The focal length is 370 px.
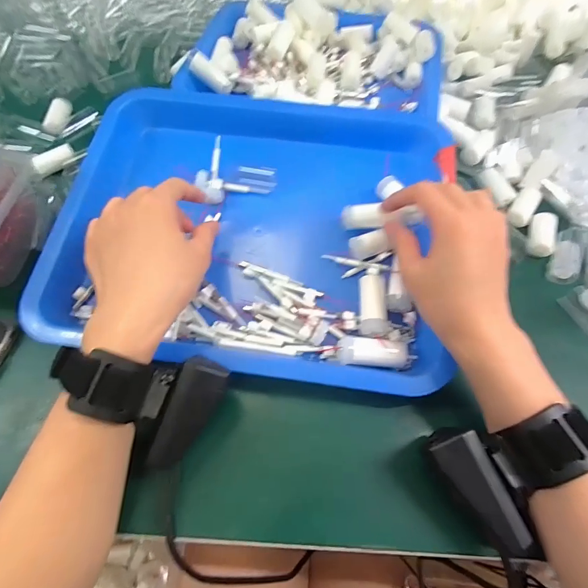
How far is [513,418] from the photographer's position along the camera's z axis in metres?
0.224

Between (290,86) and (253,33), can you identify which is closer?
(290,86)

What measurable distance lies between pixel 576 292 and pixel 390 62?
1.052ft

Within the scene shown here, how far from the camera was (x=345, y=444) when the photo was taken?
26.8cm

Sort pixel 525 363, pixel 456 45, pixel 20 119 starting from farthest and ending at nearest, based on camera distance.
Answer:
pixel 456 45
pixel 20 119
pixel 525 363

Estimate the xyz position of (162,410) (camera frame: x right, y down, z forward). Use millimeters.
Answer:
(-81, 73, 229)

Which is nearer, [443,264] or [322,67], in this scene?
[443,264]

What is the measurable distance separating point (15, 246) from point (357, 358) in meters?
0.320

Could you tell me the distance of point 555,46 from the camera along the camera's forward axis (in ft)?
1.573

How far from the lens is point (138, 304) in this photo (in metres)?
0.217

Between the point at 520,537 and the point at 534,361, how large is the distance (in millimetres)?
102

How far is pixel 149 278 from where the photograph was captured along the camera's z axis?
8.78 inches

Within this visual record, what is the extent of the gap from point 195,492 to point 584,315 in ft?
1.098

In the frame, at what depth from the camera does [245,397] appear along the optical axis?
0.889ft

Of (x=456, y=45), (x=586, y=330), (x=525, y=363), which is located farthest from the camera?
(x=456, y=45)

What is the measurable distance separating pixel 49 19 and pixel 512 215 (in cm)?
63.1

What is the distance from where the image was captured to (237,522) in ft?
0.811

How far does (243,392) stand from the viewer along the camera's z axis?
27.1 cm

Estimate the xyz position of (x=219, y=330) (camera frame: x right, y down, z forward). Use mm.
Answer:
(-61, 29, 301)

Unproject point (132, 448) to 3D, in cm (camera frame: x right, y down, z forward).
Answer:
(-10.4, 9.9, 23.7)

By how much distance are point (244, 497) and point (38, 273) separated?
0.235 m

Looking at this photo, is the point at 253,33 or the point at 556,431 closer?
the point at 556,431

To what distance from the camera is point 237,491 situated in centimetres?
25.4
